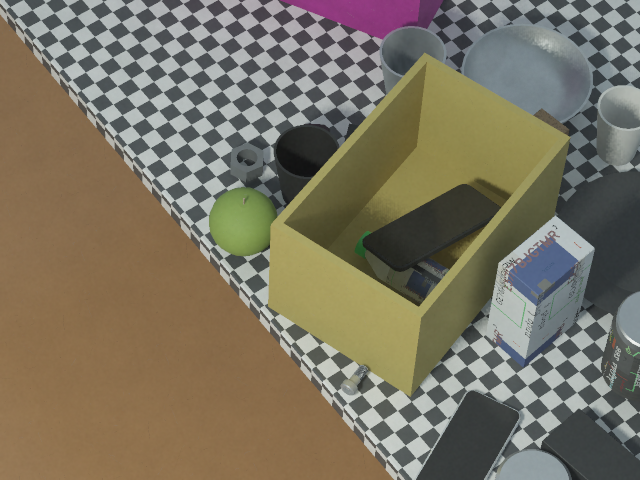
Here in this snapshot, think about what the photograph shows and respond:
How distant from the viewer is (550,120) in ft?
9.244

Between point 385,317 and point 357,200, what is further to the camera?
point 357,200

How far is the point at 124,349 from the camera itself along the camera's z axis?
3469mm

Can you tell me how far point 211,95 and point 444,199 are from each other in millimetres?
335

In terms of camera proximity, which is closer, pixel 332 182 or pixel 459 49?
pixel 332 182

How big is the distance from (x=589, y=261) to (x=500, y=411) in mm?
197

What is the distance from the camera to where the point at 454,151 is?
284.1 cm

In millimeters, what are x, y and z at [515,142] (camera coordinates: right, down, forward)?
(226, -112, 2750)

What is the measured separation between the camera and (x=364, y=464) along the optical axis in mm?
3378

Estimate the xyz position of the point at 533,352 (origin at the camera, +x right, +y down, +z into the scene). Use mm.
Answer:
(243, 128, 2711)

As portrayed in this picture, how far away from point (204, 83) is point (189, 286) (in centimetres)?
65.9

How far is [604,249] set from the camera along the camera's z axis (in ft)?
9.222

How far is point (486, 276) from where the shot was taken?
2.702 metres

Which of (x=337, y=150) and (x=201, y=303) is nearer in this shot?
(x=337, y=150)

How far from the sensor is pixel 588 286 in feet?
9.090

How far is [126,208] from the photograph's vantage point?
3.606 meters

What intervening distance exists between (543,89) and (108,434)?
866 mm
